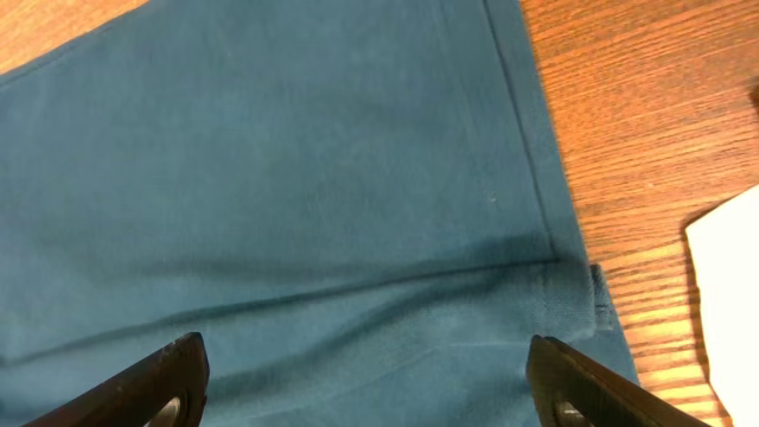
**How much do the fingers need to go left or right to get in line with the blue cloth at (282, 187)?**
0.051 meters to the left, roughly.

**If the gripper moves 0.2 meters in the direction it points, is it still short of the blue cloth at (282, 187), or not?**
No

